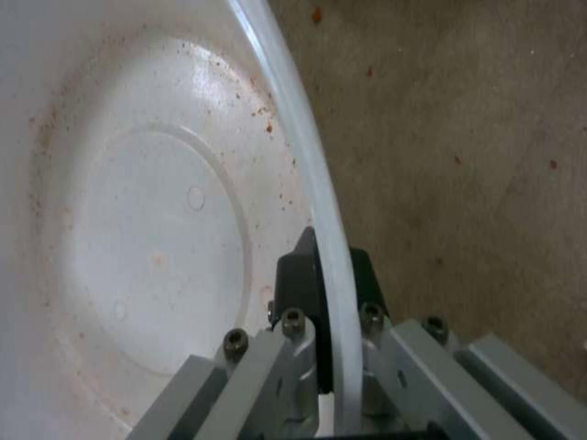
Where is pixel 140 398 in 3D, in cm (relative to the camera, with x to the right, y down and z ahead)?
(-10.1, 8.9, 19.5)

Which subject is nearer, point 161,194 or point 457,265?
point 161,194

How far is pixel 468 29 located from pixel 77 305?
68.9 cm

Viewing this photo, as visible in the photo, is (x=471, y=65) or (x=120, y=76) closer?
(x=120, y=76)

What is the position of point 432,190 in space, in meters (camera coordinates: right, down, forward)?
(0.288, -0.043, 0.619)

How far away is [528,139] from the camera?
56.6 cm

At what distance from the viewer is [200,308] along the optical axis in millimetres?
182

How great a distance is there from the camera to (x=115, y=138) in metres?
0.177

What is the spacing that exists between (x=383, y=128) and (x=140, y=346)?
56.7 centimetres

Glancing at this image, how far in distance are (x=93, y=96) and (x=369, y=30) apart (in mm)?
583

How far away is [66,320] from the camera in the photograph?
19.3cm

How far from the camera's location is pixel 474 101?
0.584m

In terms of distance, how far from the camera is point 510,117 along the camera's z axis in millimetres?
570

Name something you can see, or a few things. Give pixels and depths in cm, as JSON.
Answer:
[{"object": "container", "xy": [153, 232], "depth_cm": 18.1}]

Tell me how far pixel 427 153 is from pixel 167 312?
57.5 cm

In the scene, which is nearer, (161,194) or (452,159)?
(161,194)

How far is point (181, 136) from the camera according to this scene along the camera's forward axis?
0.558 ft

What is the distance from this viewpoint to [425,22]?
23.32 inches
